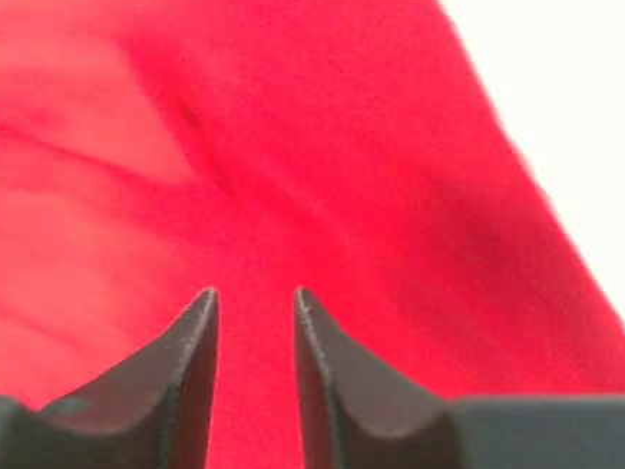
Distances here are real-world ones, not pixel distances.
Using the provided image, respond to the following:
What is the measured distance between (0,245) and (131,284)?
85mm

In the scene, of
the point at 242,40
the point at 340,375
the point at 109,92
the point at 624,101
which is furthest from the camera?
the point at 109,92

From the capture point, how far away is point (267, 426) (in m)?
0.255

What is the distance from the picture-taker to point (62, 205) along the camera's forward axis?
0.279 m

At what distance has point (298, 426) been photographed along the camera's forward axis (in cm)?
25.1

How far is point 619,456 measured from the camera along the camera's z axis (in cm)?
3.3

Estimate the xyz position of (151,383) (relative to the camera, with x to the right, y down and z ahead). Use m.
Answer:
(-0.024, 0.023, 0.083)

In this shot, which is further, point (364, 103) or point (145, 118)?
point (145, 118)

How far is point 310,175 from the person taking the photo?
24.2cm

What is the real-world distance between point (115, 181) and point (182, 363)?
0.198m

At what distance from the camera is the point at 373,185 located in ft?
0.769

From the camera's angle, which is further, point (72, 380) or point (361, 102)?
point (72, 380)

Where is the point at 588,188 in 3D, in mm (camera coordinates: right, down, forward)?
(101, -17, 216)

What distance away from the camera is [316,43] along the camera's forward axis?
9.31 inches

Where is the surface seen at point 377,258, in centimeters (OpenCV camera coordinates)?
(2.6, 1.0, 23.6)

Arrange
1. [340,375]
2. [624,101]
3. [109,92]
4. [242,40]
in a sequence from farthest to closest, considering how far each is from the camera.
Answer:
[109,92]
[242,40]
[624,101]
[340,375]

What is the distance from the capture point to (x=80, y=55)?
270 mm

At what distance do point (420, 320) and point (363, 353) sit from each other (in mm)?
136

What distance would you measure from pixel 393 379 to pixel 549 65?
0.170 metres

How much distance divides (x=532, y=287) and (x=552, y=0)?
10.7 cm

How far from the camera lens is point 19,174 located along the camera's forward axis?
0.935 ft

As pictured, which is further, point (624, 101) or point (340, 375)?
point (624, 101)

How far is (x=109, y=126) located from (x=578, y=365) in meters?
0.228
